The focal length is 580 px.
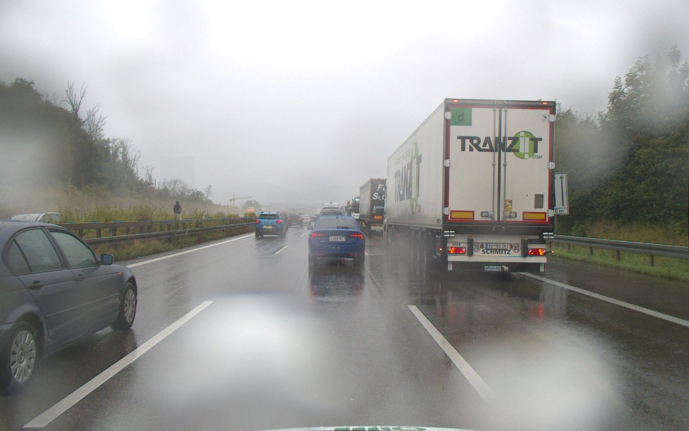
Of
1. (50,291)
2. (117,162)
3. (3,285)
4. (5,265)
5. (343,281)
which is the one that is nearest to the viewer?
(3,285)

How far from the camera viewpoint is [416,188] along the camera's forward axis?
13.4 metres

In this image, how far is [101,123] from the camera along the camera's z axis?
29055mm

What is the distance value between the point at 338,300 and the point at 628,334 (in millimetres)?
15323

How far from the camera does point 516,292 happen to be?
29217 mm

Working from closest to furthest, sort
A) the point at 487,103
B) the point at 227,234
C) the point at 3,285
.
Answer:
1. the point at 3,285
2. the point at 487,103
3. the point at 227,234

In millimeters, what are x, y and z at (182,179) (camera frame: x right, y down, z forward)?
(-8879, -1643, 30679)

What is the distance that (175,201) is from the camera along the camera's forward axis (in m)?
30.7

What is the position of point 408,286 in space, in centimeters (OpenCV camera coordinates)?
(132, 162, 1326)

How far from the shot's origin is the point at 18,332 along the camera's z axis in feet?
15.8

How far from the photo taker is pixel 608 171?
27985 mm

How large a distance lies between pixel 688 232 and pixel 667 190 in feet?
6.73

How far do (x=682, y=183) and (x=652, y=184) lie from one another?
1.45 m

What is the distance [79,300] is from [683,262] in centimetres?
1881

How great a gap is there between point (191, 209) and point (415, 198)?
20.1 metres

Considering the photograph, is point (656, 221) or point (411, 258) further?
point (656, 221)

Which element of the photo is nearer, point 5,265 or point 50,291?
point 5,265

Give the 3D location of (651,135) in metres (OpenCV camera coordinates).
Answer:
(13.09, -3.18, 25.20)

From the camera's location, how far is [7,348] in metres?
4.51

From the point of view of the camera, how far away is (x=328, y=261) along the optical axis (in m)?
17.0

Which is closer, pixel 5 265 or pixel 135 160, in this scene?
pixel 5 265

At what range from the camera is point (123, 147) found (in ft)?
97.4

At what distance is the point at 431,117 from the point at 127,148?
21.3 metres
